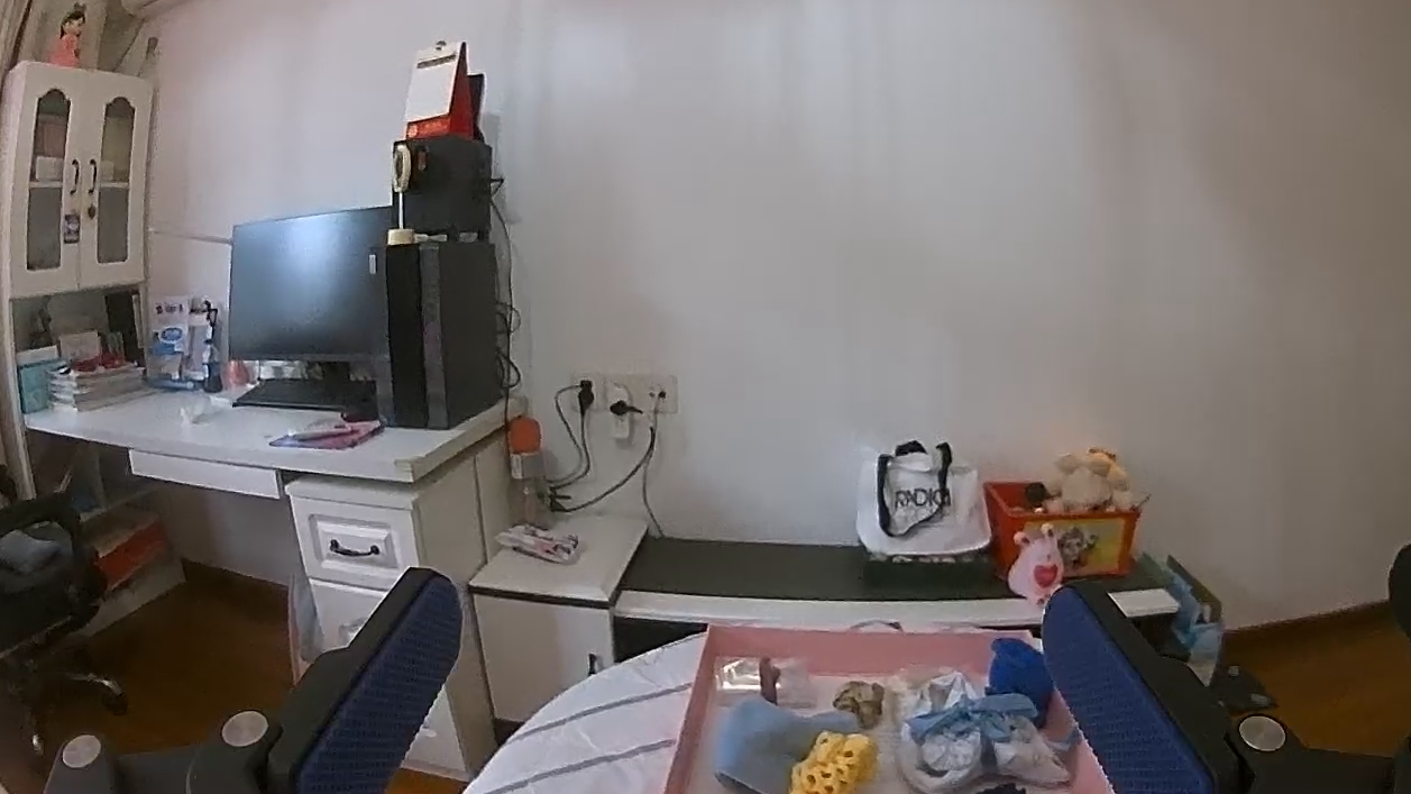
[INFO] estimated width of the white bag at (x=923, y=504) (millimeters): 300
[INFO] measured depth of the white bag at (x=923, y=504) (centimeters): 160.3
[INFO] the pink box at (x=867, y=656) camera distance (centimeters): 61.1
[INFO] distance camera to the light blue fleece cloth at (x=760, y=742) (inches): 18.4
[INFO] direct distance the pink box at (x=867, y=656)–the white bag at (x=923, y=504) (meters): 1.027
